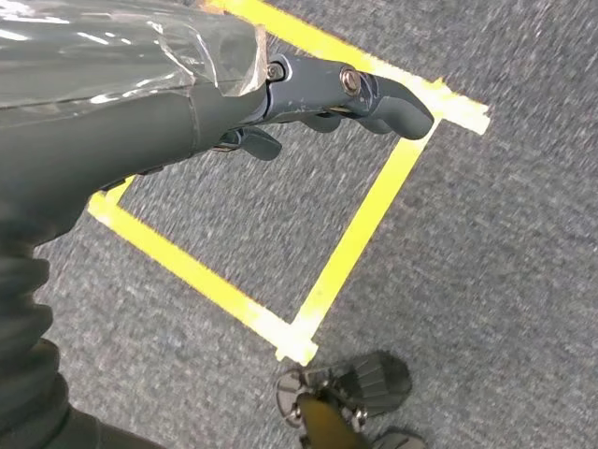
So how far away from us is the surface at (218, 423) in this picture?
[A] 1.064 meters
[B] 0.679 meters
[B] 0.679 meters
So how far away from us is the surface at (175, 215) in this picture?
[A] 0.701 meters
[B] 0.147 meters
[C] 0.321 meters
[A] 0.701 meters
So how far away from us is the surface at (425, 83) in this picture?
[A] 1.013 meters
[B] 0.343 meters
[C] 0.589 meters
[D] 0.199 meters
[C] 0.589 meters
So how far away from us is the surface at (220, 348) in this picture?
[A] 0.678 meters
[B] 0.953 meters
[A] 0.678 meters
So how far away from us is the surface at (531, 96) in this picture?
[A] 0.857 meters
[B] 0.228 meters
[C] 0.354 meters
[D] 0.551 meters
[D] 0.551 meters
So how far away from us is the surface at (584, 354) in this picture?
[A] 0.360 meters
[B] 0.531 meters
[B] 0.531 meters
